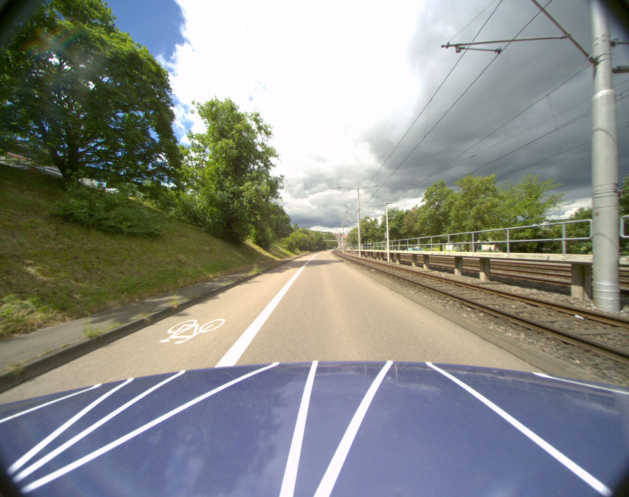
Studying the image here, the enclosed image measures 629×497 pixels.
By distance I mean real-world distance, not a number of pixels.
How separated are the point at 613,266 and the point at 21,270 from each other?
44.3 feet

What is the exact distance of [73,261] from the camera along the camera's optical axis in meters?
6.65

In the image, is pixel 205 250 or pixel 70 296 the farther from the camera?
pixel 205 250

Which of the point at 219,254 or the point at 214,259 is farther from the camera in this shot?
the point at 219,254

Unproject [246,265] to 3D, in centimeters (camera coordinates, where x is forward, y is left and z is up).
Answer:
(1729, 543, -116)

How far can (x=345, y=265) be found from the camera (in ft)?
65.6

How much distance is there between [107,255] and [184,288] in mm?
2742

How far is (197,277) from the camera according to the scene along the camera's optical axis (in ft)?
33.8

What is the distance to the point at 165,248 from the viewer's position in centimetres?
1145

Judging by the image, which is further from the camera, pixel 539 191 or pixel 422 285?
pixel 539 191

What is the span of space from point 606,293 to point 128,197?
1646cm

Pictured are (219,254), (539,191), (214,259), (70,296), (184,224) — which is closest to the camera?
(70,296)

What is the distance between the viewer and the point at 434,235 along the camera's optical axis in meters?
33.3

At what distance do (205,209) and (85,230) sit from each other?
44.3 ft

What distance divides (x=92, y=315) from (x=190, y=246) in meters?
8.93

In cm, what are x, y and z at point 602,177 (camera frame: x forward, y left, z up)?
(475, -617, 159)

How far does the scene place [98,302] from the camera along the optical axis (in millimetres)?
5782

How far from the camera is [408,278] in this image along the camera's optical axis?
11468mm

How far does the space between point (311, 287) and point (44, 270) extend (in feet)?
26.0

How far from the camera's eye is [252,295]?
27.2 ft

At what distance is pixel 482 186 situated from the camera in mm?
24082

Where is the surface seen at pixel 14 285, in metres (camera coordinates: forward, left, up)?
(4.90, 6.69, -0.77)

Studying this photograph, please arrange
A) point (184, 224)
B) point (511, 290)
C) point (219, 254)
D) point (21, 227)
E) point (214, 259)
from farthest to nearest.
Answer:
point (184, 224), point (219, 254), point (214, 259), point (511, 290), point (21, 227)
